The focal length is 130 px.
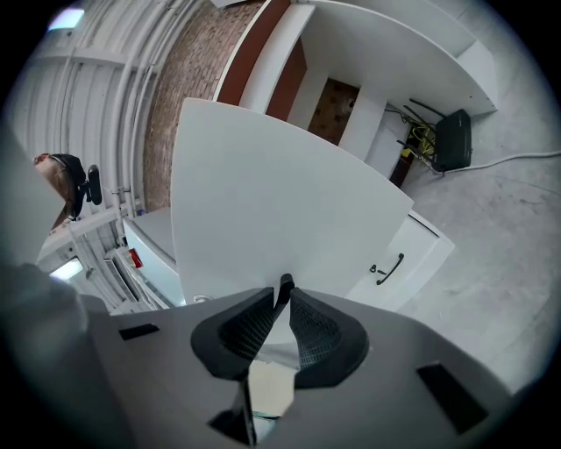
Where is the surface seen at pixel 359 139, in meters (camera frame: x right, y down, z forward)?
(0.376, -0.399, 0.517)

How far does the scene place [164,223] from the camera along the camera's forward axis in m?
0.73

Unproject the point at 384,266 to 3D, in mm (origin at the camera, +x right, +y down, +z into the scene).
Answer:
(300, 125, 318)

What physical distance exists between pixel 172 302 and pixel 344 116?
1.61 meters

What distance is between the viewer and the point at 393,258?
30.9cm

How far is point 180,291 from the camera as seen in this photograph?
0.56m

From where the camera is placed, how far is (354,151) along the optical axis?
0.55 metres

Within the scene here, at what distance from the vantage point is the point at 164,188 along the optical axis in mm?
1143

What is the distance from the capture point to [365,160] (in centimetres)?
60.3

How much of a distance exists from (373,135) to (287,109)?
434 millimetres

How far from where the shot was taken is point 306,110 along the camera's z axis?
1.764 ft

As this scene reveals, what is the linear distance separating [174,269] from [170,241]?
0.716ft

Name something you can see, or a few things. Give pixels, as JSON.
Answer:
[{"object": "knob", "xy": [285, 283]}]

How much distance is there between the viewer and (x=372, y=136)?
489 mm

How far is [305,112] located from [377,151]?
0.42 meters
